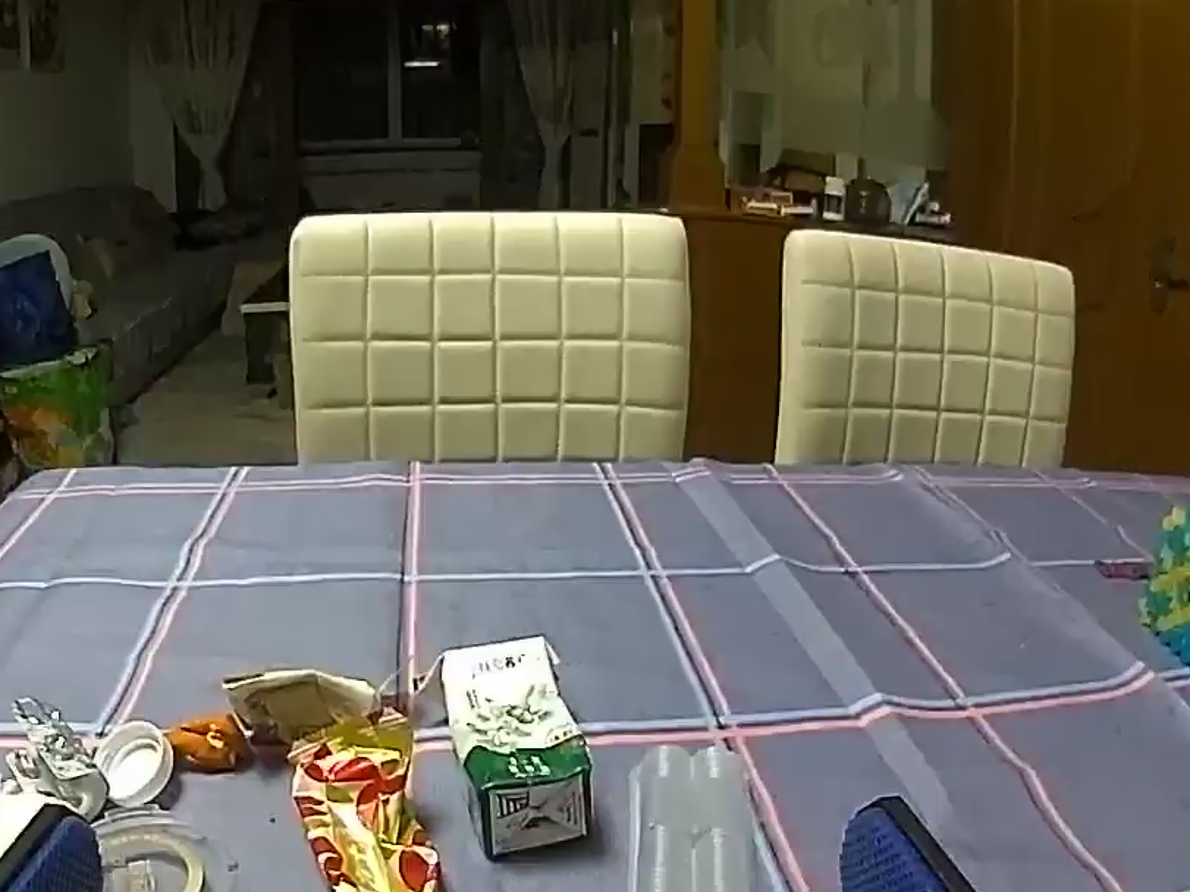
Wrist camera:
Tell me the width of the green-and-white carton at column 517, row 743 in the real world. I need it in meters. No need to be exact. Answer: Maybe 0.05 meters.
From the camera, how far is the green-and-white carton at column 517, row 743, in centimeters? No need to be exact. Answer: The depth is 38 centimeters.
